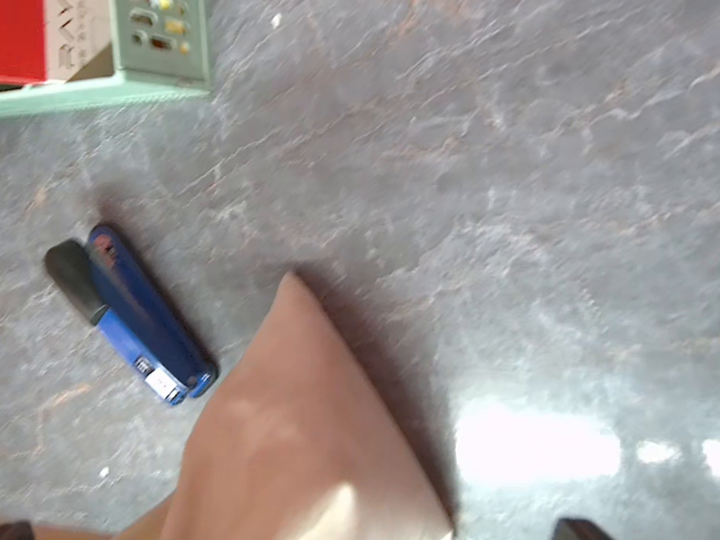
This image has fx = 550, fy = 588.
The camera depth at pixel (18, 48) is 28.5 cm.
Of pixel (450, 527) and pixel (663, 266), the one with the larger depth is pixel (450, 527).
The depth of pixel (367, 234) is 36.0 cm.
Pixel (118, 91) has a depth from the camera of 33.1 cm.
